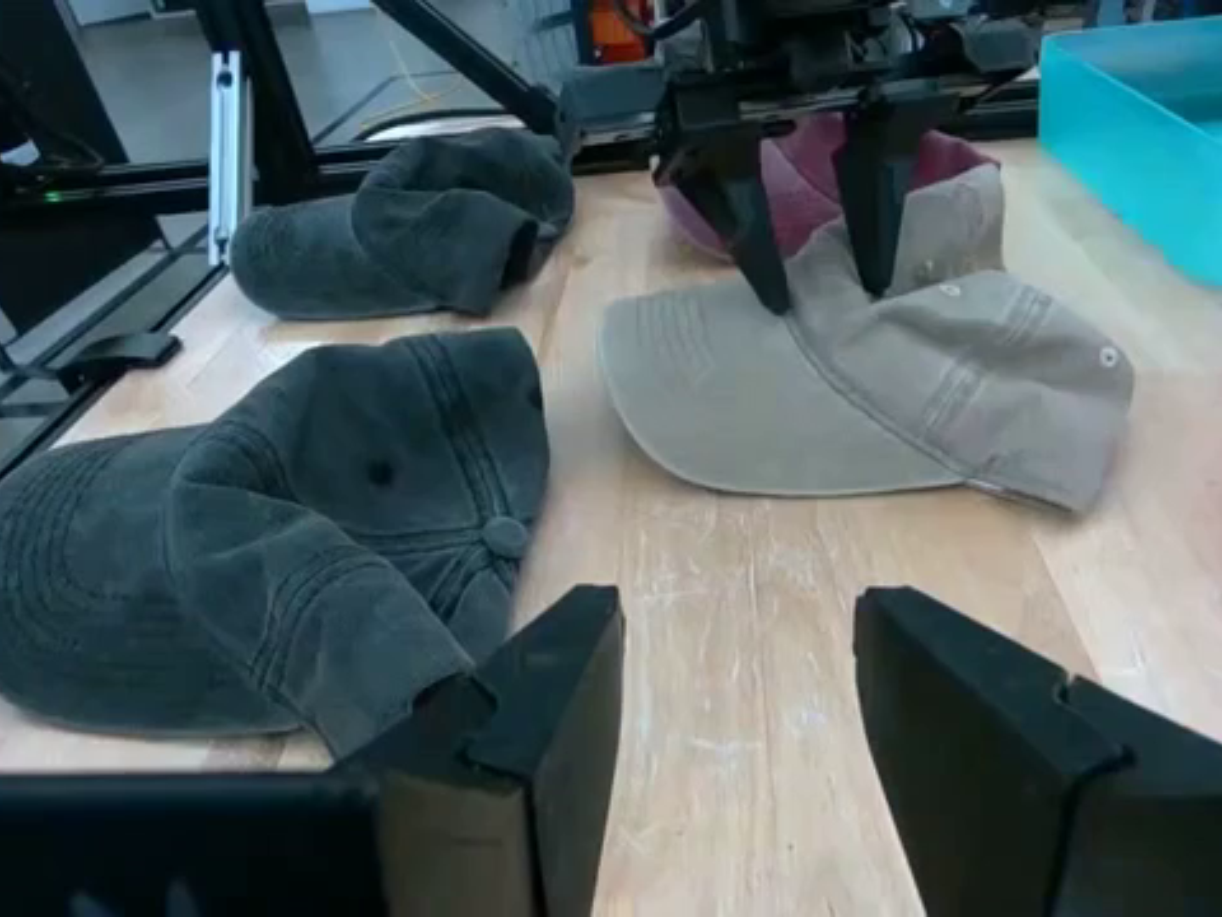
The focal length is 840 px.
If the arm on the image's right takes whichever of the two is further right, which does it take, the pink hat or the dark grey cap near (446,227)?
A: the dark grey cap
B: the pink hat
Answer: B
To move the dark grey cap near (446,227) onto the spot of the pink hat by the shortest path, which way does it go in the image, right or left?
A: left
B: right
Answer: B
